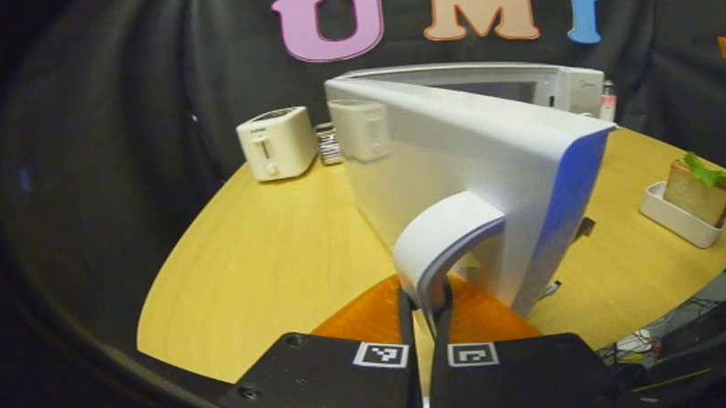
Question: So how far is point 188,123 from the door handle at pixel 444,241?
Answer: Around 34.3 in.

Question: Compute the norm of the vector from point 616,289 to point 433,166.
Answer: Around 10.3 in.

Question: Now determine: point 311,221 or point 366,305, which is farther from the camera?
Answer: Point 311,221.

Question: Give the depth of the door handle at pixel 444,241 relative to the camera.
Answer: Around 4.0 in.

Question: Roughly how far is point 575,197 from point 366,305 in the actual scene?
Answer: Around 3.8 in.

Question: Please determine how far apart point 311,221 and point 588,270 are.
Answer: Around 15.5 in.

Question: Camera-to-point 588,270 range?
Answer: Around 9.3 in.

